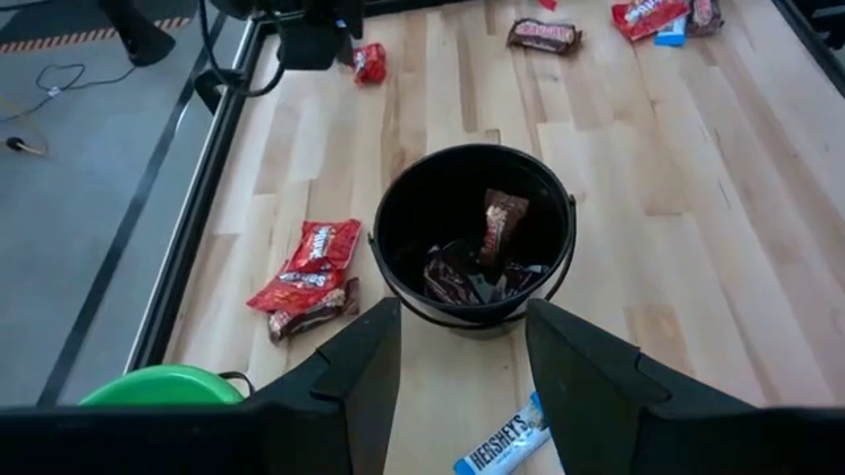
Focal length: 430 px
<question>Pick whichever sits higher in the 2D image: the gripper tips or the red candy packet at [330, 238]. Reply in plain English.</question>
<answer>In the 2D image, the red candy packet at [330, 238] appears higher than the gripper tips.</answer>
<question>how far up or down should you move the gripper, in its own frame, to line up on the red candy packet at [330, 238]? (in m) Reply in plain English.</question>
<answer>It's 0.095 m down.</answer>
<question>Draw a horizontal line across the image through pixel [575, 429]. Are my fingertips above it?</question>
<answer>Yes.</answer>
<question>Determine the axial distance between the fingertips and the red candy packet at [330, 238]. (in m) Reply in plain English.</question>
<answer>I'd say 0.327 m.</answer>
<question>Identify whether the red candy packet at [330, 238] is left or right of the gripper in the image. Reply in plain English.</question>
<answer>Pretty sure it's left.</answer>
